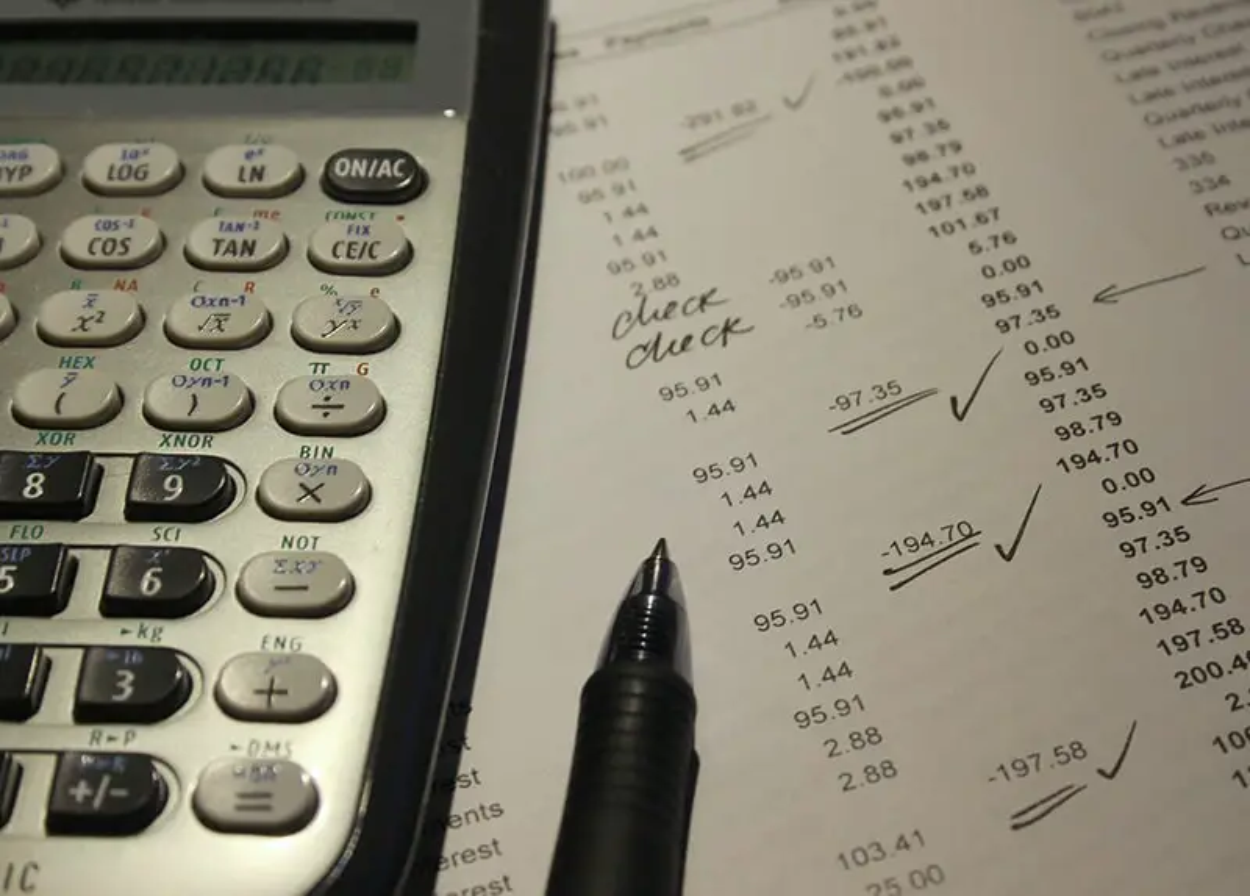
- How far back from the pen barrel at (627, 785) is the on/ac button at (374, 175) along the optical axis? Report lengths in mm.
- Looks like 36 mm.
- Depth estimate for the handwritten arrow at (1117, 293), please. Report lengths in mm.
- Estimated at 220 mm.
- what depth is point (1142, 107) at
Report lengths in mm.
- About 238 mm from the camera.
- Compute the depth of point (960, 587) in camera coordinates. Report lengths in mm.
- Estimated at 198 mm.
- Taking 400 mm as the threshold, is point (328, 580) beyond it from the camera? Write 1 for yes and 0 for no.
- 0
